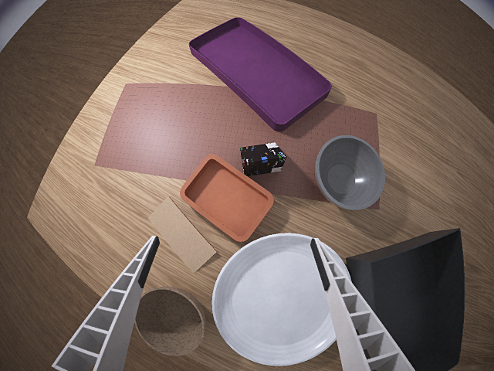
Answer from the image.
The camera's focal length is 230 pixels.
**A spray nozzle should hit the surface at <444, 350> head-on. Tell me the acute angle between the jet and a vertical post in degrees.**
90

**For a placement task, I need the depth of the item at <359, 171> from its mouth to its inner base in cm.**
4.9

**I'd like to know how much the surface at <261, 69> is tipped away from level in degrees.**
0

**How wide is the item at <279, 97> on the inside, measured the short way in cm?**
14.7

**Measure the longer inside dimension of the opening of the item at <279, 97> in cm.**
29.5

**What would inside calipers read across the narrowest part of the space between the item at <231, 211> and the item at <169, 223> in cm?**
1.7

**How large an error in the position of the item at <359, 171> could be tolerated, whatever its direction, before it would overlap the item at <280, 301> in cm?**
5.9

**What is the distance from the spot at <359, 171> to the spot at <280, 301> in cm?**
25.9

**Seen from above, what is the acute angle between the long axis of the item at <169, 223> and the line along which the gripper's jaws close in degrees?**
46

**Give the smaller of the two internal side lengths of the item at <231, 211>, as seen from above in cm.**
7.5

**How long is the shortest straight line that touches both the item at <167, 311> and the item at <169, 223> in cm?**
3.2

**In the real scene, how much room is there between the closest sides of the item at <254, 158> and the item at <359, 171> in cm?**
4.8

